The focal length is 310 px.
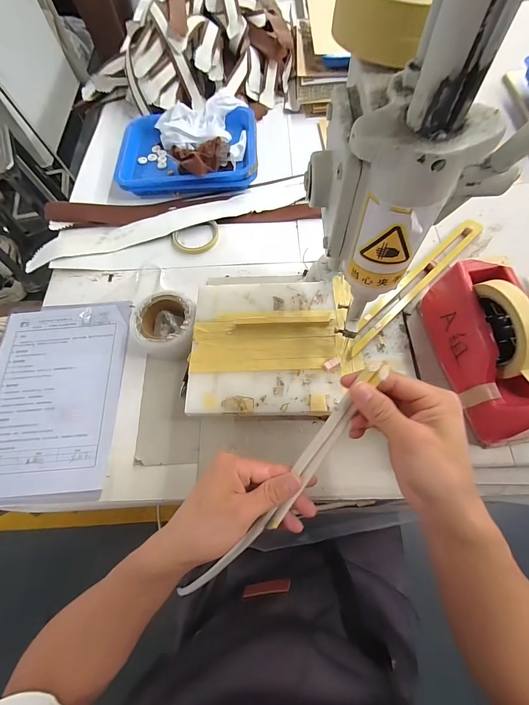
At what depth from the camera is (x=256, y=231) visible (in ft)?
1.93

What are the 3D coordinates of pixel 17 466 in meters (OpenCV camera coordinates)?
(-0.343, 0.159, 0.431)

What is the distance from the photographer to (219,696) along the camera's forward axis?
0.27 metres

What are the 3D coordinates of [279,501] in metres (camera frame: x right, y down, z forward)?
(0.013, 0.131, 0.272)

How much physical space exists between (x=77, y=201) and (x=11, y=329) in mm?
285

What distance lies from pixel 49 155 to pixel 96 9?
893 mm

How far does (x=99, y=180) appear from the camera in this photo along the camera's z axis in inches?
25.78

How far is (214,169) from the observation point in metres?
0.60

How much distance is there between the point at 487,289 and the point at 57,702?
54.5cm

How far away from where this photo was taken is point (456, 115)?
168 millimetres

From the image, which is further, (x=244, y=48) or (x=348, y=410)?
(x=244, y=48)

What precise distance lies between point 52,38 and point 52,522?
88.16 inches

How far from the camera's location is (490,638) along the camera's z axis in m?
0.27

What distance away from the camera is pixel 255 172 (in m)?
0.61

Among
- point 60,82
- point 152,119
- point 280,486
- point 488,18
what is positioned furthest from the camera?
point 60,82

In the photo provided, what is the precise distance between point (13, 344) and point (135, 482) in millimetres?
314

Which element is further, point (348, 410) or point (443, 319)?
point (443, 319)

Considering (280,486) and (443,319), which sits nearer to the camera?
(280,486)

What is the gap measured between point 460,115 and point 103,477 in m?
0.52

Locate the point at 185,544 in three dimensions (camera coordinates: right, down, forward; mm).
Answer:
(-64, 155, 250)

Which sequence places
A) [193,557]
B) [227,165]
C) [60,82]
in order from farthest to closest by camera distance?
1. [60,82]
2. [227,165]
3. [193,557]

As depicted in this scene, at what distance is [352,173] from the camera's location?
211 mm

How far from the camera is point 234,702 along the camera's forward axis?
0.26 m
